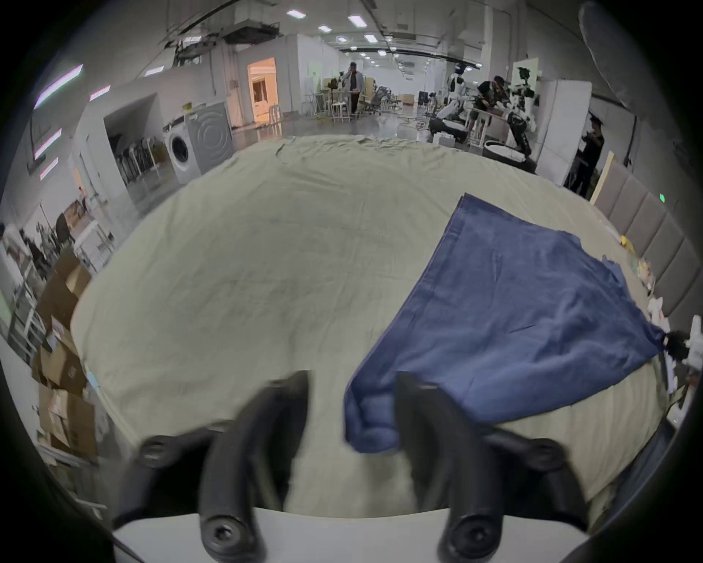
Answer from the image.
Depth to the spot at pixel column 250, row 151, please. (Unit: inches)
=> 28.4 in
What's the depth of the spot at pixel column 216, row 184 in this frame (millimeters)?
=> 501 mm
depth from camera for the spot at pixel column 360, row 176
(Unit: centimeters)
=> 45.2 cm
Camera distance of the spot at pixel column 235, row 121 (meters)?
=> 4.653 m
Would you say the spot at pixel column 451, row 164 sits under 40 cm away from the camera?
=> No
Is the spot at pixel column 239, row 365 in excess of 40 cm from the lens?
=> No
